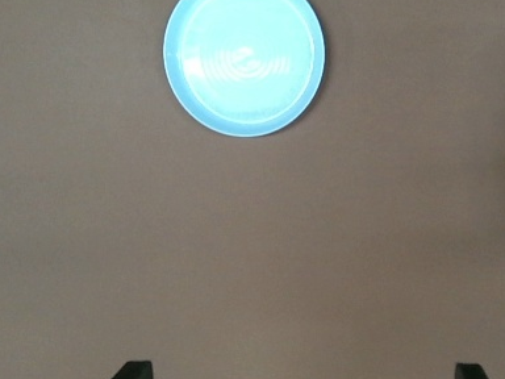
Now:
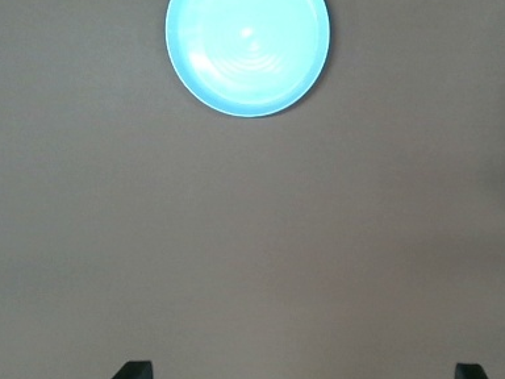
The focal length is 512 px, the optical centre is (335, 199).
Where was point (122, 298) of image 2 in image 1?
[118, 308]
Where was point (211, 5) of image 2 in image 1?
[208, 26]
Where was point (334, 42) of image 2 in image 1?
[329, 65]
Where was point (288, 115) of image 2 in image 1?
[283, 135]
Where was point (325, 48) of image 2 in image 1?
[320, 70]
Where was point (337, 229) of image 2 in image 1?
[329, 248]
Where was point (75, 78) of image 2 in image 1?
[75, 94]
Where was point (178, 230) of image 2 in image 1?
[173, 245]
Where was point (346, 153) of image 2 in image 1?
[339, 173]
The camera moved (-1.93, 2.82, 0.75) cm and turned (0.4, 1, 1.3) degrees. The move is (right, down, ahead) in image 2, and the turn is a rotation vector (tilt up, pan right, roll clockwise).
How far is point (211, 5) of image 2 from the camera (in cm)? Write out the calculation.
In image 1: (208, 26)
Lens distortion: small
Corrected for the turn = (208, 26) rotated by (-0.4, -1, -1.3) degrees = (195, 32)
Parallax in y = 32 − 5 = 27 px
Pixels from centre = 32 − 199 = -167 px
Depth = (focal length × move down − pixels from centre × move ahead) ÷ parallax = (512 × 2.82 − (-167) × 0.75) ÷ 27 = (1443.84 − (-125.25)) ÷ 27 = 1569.09 ÷ 27 = 58.1 cm
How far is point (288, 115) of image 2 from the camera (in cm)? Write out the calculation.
In image 1: (283, 135)
Lens distortion: small
Corrected for the turn = (283, 135) rotated by (-0.4, -1, -1.3) degrees = (273, 140)
Parallax in y = 140 − 115 = 25 px
Pixels from centre = 140 − 199 = -59 px
Depth = (focal length × move down − pixels from centre × move ahead) ÷ parallax = (512 × 2.82 − (-59) × 0.75) ÷ 25 = (1443.84 − (-44.25)) ÷ 25 = 1488.09 ÷ 25 = 59.5 cm
